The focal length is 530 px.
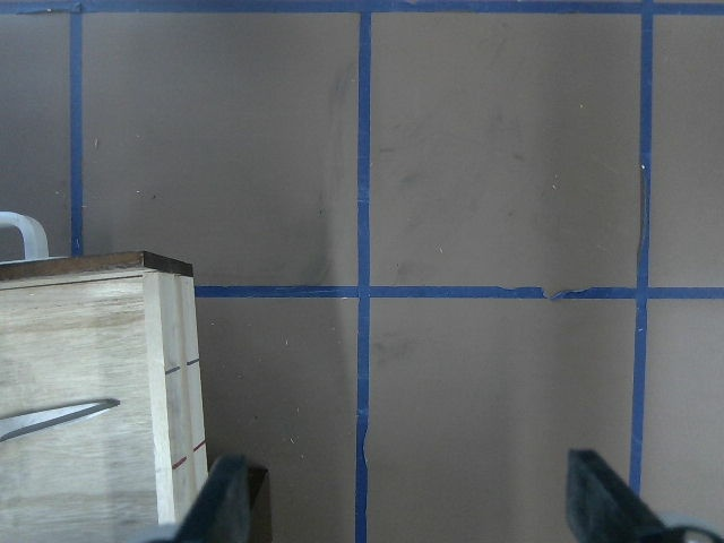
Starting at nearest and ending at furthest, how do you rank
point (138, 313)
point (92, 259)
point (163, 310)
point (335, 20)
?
1. point (92, 259)
2. point (163, 310)
3. point (138, 313)
4. point (335, 20)

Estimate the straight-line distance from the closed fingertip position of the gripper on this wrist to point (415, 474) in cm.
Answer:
31.7

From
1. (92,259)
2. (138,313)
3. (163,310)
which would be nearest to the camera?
(92,259)

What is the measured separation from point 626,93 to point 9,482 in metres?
0.54

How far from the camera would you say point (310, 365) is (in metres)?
0.45

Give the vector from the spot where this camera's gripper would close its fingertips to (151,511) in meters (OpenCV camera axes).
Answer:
(-0.146, 0.092, 0.169)

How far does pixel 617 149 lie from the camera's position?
1.440 feet

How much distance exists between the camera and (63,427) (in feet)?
1.09

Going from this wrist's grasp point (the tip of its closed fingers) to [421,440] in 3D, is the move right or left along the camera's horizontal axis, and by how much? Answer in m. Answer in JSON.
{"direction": "right", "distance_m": 0.038}

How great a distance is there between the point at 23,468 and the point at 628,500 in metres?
0.35

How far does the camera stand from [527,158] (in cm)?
43.9

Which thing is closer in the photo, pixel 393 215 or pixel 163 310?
pixel 163 310

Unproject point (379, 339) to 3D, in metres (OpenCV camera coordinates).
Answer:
(0.014, 0.056, 0.448)

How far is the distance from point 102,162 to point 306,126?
17.4cm

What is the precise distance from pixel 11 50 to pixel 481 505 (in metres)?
0.55

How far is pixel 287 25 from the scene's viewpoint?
17.06 inches

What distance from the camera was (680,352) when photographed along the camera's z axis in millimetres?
448

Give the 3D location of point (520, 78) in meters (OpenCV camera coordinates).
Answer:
(0.131, -0.162, 0.436)

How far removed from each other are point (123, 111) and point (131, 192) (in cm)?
6.8

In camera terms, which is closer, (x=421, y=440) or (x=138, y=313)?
(x=138, y=313)

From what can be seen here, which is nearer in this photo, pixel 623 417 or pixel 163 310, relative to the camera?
pixel 163 310

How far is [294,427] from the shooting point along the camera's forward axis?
1.483 feet

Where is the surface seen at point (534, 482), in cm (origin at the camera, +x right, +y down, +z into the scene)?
(14.8, 18.1, 45.4)

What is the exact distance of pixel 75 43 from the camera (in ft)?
1.43

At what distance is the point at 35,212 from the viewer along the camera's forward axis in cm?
44.3

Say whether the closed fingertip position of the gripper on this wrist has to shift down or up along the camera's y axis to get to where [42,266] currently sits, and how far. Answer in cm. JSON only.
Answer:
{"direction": "up", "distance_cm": 6.2}

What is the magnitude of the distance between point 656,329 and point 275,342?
12.81 inches
